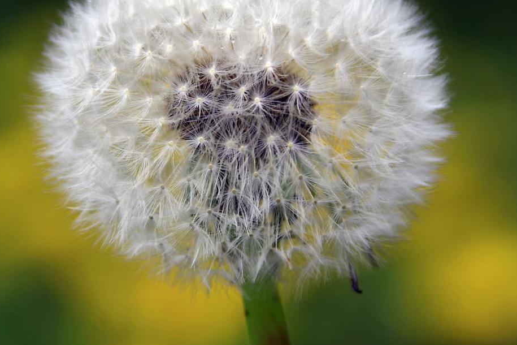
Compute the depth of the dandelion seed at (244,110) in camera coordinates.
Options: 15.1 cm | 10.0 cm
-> 10.0 cm
